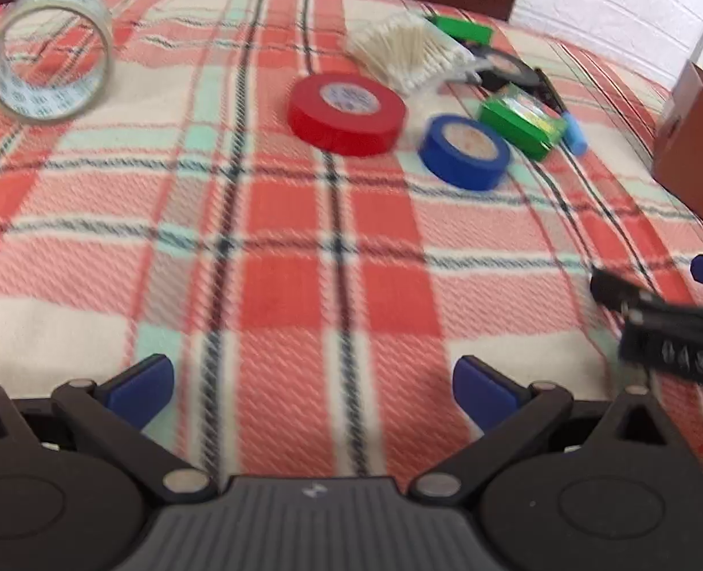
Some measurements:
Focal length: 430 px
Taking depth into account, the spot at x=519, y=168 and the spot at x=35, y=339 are 29.2 centimeters apart.
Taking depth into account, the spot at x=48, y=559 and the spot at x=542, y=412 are 9.1 centimeters apart.
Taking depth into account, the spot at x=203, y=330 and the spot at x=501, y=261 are 14.6 centimeters apart.
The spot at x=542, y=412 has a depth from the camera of 8.1 centimeters.
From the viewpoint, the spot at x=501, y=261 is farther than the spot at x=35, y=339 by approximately 7.8 centimeters.
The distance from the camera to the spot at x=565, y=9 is 51.9 centimeters.
